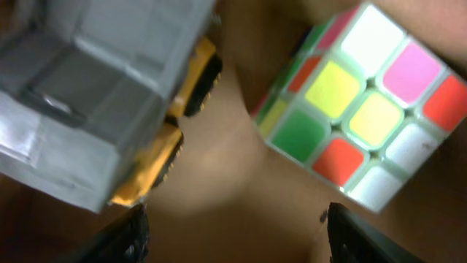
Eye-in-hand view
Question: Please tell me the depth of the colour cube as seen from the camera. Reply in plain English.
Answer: The colour cube sits about 8.4 centimetres away.

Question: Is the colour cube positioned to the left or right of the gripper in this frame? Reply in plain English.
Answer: I'm going with right.

